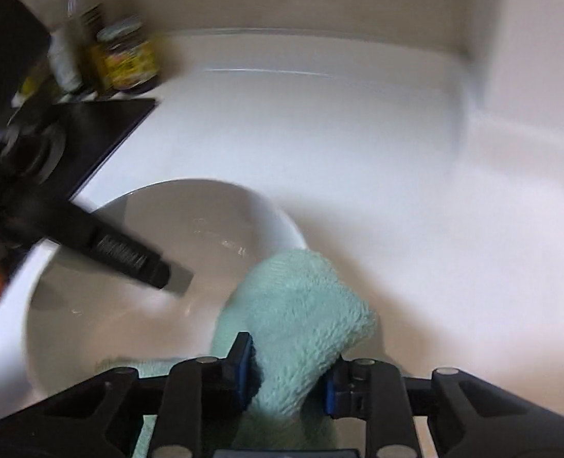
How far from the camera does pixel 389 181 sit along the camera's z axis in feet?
1.174

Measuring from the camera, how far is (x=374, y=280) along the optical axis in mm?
288

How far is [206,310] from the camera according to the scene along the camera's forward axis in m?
0.275

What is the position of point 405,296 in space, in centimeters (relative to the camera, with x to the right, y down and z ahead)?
(9.3, 5.0, 27.6)

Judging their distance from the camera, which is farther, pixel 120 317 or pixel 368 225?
pixel 368 225

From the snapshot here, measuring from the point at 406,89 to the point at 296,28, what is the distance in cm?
18.0

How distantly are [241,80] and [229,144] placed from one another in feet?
0.513

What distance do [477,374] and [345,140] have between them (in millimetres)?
271

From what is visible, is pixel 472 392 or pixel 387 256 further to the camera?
pixel 387 256

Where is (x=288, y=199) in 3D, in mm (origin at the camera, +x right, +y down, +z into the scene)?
(6, -27, 352)

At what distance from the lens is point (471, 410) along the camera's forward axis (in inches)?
2.52

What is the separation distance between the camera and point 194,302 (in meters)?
0.280

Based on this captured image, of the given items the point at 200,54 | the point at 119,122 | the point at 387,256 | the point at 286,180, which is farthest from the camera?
the point at 200,54

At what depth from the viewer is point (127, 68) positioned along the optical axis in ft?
1.612

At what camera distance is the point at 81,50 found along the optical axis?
479 millimetres

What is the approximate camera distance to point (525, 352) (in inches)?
9.15

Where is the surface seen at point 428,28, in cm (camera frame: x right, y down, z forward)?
(19.4, -27.1, 43.9)

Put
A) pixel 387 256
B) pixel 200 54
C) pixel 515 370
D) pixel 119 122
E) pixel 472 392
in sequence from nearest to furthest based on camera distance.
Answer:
pixel 472 392, pixel 515 370, pixel 387 256, pixel 119 122, pixel 200 54

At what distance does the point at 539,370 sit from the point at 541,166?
0.796 ft

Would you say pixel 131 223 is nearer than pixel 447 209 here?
Yes

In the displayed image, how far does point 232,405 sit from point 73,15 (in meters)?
0.606

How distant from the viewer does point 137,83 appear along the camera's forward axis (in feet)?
1.689

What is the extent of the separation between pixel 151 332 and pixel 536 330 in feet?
0.965
